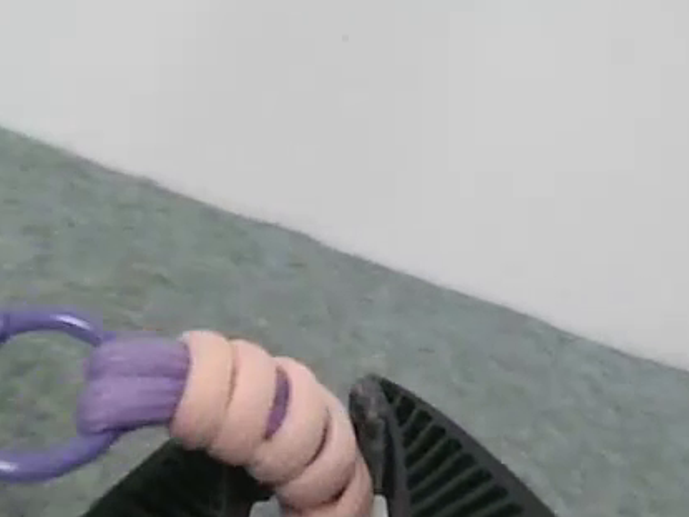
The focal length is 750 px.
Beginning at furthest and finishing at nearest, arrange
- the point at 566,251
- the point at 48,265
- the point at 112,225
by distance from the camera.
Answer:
1. the point at 566,251
2. the point at 112,225
3. the point at 48,265

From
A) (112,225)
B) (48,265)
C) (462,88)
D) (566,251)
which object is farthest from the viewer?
(566,251)

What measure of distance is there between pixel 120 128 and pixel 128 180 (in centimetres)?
3.3

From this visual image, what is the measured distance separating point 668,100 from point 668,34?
46mm

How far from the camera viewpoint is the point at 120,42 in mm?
431

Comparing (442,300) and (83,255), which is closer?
(83,255)

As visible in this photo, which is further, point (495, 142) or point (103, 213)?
point (495, 142)

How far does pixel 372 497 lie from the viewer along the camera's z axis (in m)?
0.113

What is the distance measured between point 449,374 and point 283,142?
178 millimetres

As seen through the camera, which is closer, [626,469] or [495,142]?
[626,469]

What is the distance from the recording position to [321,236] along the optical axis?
51.0 cm

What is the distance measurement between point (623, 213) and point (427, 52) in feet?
0.643

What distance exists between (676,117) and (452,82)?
0.163 meters

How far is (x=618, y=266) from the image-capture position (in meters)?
0.562

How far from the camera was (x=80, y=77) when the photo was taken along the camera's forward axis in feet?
1.435

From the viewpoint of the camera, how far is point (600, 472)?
1.407 ft

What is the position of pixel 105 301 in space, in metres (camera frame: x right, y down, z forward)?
(-0.115, 0.021, 0.368)

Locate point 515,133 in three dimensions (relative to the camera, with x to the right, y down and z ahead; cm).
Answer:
(11.5, -8.3, 49.5)

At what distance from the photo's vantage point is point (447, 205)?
1.684ft

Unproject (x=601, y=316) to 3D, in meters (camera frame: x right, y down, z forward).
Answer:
(0.203, 0.046, 0.581)

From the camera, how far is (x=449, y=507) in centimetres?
9.4

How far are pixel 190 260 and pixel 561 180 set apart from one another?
26.1 centimetres

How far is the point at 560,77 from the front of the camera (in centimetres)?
47.9
